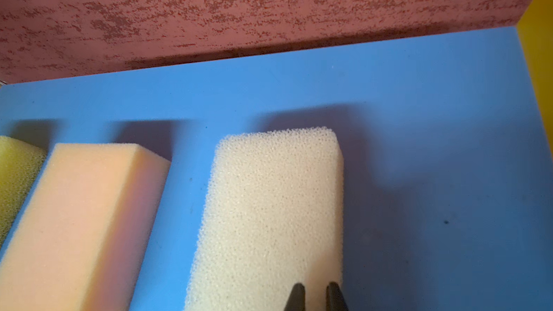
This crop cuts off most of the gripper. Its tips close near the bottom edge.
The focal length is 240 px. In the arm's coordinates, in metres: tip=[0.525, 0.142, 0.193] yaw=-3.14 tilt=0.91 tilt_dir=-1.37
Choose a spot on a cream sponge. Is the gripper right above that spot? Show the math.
Cream sponge: pixel (270, 231)
Going straight down, the gripper lands at: (309, 297)
Gap right in the image ≈ -0.018 m
Gap up in the image ≈ 0.025 m
Image right, in the arm's axes = (cos(yaw), sin(yaw)) = (cos(-3.14), sin(-3.14)) = (-1.000, -0.002)
Image up, in the arm's axes = (-sin(yaw), cos(yaw)) = (0.002, -1.000)
Move = gap right × image right + gap up × image up = -0.018 × (-1.000, -0.002) + 0.025 × (0.002, -1.000) = (0.018, -0.025) m
Target = tip + move = (0.525, 0.142) + (0.018, -0.025) = (0.543, 0.117) m
Distance to move = √(0.018² + (-0.025)²) = 0.031 m
Lined up (within 0.02 m)? 0.031 ≥ 0.02, so no
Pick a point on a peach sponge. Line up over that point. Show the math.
Peach sponge: pixel (71, 236)
Going straight down, the gripper lands at: (309, 297)
Gap right in the image ≈ -0.136 m
Gap up in the image ≈ 0.027 m
Image right, in the arm's axes = (cos(yaw), sin(yaw)) = (cos(-3.14), sin(-3.14)) = (-1.000, -0.002)
Image up, in the arm's axes = (-sin(yaw), cos(yaw)) = (0.002, -1.000)
Move = gap right × image right + gap up × image up = -0.136 × (-1.000, -0.002) + 0.027 × (0.002, -1.000) = (0.136, -0.027) m
Target = tip + move = (0.525, 0.142) + (0.136, -0.027) = (0.661, 0.115) m
Distance to move = √(0.136² + (-0.027)²) = 0.139 m
Lined up before moving (within 0.02 m)? 0.139 ≥ 0.02, so no
